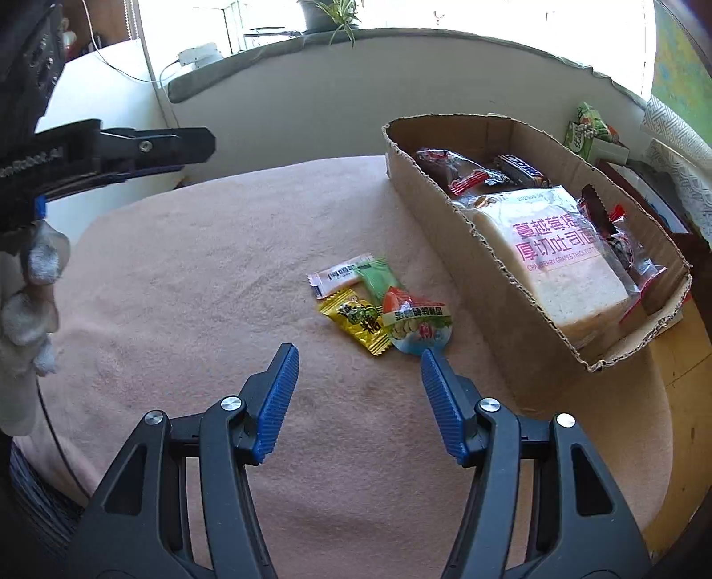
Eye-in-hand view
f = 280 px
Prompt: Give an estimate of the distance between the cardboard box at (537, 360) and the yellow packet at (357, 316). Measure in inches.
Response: About 4.1 in.

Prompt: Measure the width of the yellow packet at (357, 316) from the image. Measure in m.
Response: That'd be about 0.023 m.

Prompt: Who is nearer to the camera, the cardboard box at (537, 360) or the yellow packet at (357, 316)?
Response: It looks like the cardboard box is nearer.

